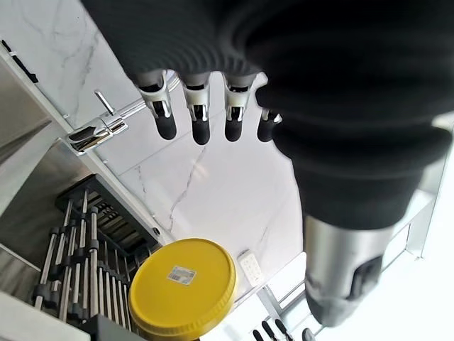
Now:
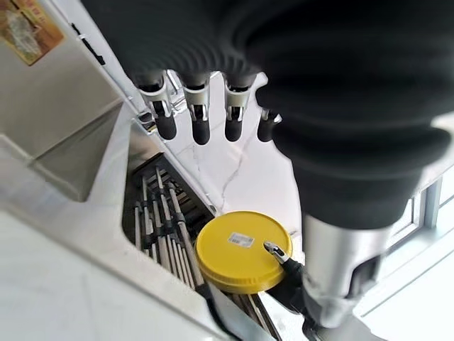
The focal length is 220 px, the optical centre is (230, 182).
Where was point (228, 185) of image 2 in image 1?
[176, 206]
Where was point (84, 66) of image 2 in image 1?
[8, 84]
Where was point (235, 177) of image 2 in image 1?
[184, 198]
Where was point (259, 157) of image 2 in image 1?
[208, 178]
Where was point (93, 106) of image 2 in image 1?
[16, 125]
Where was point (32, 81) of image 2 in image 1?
out of view
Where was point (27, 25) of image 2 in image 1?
out of view
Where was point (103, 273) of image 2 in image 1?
out of view
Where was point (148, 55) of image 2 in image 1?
on the gripper
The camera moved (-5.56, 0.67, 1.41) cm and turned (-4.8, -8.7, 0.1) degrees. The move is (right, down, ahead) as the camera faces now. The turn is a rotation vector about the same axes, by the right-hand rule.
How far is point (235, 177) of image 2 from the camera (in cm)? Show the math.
In image 1: (184, 198)
Lens distortion: small
Corrected for the turn = (184, 198) rotated by (4.8, 8.7, -0.1) degrees = (218, 179)
Parallax in x = 218 - 235 = -17 px
Pixels from centre = 218 - 230 = -12 px
Depth = (focal length × move right - pixels from centre × move ahead) / parallax = (220 × (-5.56) - (-12) × 1.41) / (-17) = (-1223.2 - (-16.92)) / (-17) = -1206.28 / (-17) = 71.0 cm
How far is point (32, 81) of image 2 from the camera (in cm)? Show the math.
In image 1: out of view, so can't triangulate
Depth by eye ≈ 35.2 cm
